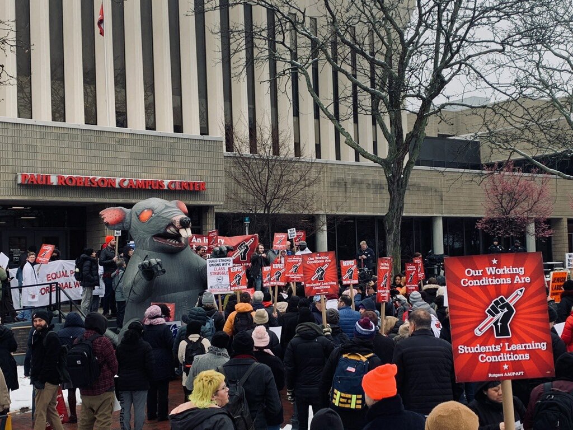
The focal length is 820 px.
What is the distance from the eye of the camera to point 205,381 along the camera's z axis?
19.6 feet

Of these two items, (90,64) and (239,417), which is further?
(90,64)

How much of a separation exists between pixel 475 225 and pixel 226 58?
16.7 m

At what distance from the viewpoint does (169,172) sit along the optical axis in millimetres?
27234

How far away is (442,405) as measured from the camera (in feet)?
14.3

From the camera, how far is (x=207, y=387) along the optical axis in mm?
5953

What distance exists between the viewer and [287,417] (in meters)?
11.1

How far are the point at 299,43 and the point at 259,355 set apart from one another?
24.7 m

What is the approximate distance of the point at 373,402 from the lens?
18.1 feet

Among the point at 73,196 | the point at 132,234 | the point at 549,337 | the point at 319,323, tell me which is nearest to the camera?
the point at 549,337

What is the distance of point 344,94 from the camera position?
34.6m

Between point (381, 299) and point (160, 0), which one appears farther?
point (160, 0)

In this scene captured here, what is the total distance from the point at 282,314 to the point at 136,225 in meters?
4.85

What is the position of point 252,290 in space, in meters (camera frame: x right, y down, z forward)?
(-0.84, 1.86, 20.11)

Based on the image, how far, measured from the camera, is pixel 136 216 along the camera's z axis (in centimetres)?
1587

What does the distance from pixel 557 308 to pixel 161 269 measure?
6636 mm

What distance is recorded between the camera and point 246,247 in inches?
719

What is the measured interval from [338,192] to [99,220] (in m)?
10.7

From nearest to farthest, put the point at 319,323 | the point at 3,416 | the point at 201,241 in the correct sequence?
the point at 3,416 < the point at 319,323 < the point at 201,241

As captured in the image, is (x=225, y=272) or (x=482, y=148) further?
(x=482, y=148)

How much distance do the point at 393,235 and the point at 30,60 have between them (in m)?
12.9

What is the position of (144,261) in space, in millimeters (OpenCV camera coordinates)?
(-2473, 805, 14297)

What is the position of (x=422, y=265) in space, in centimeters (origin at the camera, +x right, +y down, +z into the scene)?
(315, 116, 1905)
